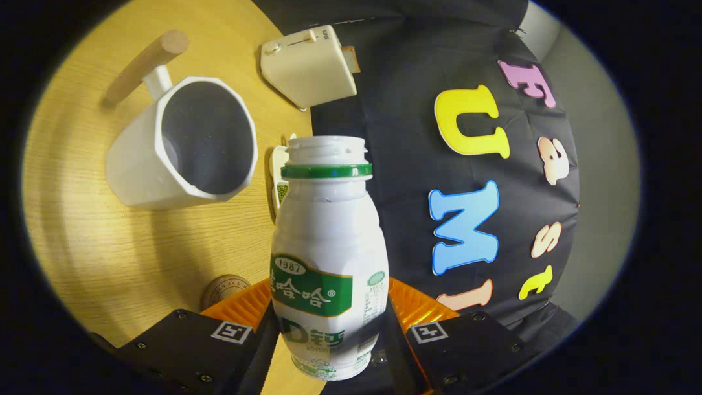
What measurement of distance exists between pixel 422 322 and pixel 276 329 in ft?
0.256

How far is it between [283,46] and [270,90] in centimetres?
13.5

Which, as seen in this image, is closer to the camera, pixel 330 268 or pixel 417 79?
pixel 330 268

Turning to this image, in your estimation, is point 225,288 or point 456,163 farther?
point 456,163

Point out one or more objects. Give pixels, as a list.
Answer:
- white faceted cup [183, 143]
- wooden tabletop [109, 243]

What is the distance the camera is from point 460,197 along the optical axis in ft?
2.283

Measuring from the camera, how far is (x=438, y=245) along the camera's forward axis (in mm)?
712

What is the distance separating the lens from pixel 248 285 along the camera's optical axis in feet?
0.811

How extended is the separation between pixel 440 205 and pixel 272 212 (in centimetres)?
56.7

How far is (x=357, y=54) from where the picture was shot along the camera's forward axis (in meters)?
0.704

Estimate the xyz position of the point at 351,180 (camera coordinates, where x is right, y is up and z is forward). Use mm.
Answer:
(0, 8, 84)

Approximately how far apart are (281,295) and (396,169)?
0.677m

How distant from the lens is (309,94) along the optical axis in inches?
19.38

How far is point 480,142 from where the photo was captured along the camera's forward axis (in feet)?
2.228

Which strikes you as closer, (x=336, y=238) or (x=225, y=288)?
(x=336, y=238)

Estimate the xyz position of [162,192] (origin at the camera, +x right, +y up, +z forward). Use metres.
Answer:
(-0.102, 0.002, 0.081)

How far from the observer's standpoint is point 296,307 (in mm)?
82

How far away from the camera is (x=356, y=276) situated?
0.081m
